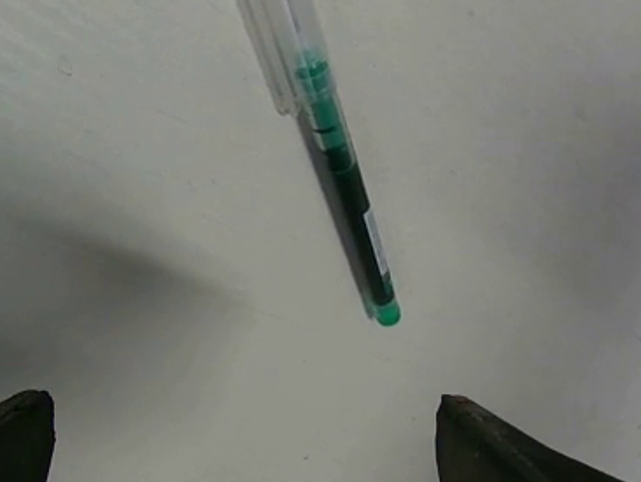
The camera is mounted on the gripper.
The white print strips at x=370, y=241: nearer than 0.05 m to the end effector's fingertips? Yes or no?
No
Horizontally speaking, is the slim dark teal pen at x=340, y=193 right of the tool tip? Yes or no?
Yes
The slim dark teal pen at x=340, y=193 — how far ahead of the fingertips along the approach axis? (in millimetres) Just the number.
81
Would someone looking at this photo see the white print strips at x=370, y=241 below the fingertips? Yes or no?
No
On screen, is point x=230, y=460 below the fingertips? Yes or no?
Yes
